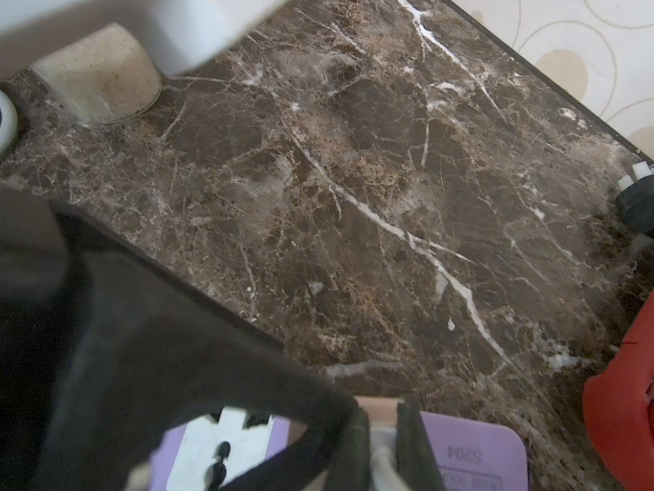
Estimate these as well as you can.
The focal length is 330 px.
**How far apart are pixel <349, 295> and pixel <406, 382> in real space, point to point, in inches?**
About 2.2 inches apart.

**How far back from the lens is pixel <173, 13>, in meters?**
Roughly 0.062 meters.

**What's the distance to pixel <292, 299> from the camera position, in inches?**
Approximately 7.9 inches.

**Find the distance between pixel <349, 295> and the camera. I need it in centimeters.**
20.0 centimeters, roughly.

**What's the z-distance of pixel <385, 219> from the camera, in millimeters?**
Roughly 220 millimeters.

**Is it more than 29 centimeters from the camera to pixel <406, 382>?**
No

